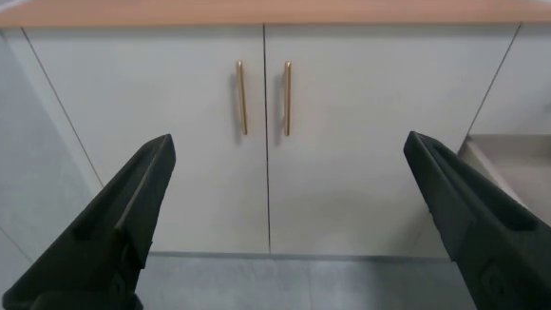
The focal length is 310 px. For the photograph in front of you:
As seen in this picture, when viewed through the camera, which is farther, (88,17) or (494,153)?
(494,153)

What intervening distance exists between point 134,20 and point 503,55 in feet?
1.747

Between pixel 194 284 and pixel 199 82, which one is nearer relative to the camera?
pixel 199 82

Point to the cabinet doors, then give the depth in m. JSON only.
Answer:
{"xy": [365, 145], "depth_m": 0.577}

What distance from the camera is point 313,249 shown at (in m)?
0.812

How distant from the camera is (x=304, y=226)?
746mm

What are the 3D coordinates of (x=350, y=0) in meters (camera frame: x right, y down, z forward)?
(0.113, -0.234, 0.475)

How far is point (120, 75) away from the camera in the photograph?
48.9cm

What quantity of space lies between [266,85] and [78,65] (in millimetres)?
295

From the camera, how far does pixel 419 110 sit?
1.730 ft

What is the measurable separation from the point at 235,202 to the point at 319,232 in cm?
22.7

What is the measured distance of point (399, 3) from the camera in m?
0.457

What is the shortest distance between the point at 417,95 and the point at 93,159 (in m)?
0.607

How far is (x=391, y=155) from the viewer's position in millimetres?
594

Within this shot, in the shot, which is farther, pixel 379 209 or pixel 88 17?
pixel 379 209

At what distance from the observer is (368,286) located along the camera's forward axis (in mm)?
870

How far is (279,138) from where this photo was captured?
1.870 feet

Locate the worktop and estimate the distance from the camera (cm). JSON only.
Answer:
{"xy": [251, 7], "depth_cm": 44.3}

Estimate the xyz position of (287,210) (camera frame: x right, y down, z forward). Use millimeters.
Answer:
(26, 126, 708)
